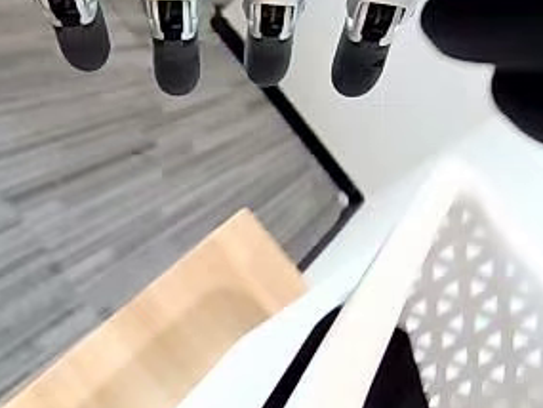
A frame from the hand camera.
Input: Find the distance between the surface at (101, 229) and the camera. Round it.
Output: 82 cm
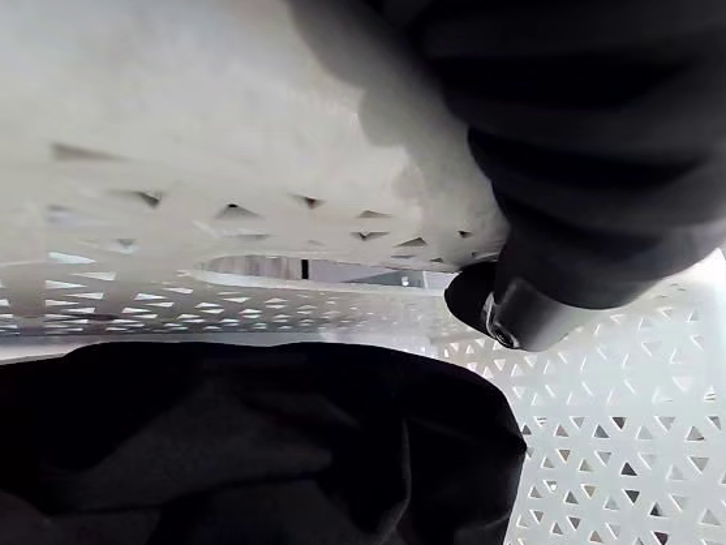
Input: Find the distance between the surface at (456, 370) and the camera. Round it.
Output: 15 cm
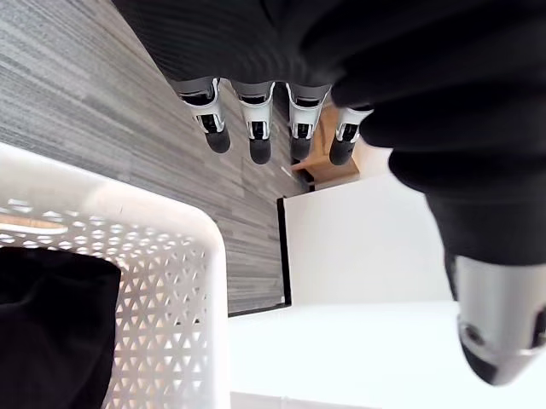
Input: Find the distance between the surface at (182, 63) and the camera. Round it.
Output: 7 cm
